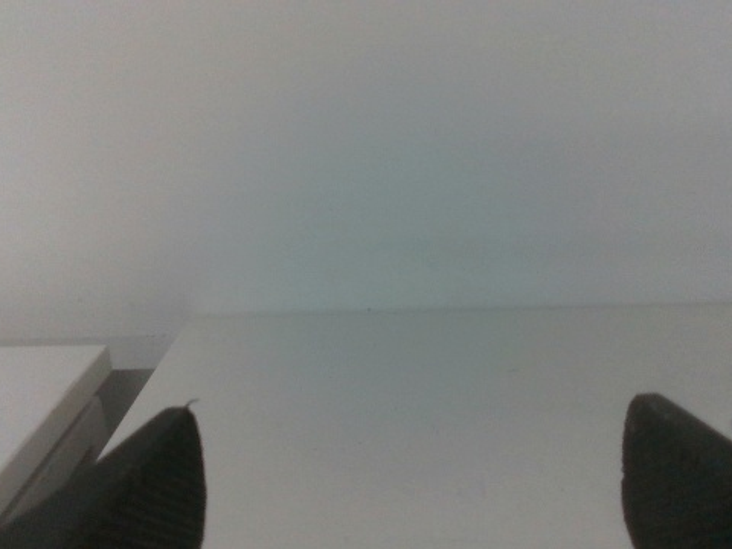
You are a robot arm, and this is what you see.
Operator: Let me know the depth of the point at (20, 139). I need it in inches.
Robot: 24.2
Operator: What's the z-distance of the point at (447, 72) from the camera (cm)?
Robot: 57.3
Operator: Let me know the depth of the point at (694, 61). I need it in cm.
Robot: 55.9
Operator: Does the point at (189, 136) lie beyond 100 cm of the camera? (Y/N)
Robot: N.
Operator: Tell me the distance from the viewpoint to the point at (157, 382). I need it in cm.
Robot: 56.6
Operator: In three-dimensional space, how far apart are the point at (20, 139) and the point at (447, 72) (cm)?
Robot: 37.2
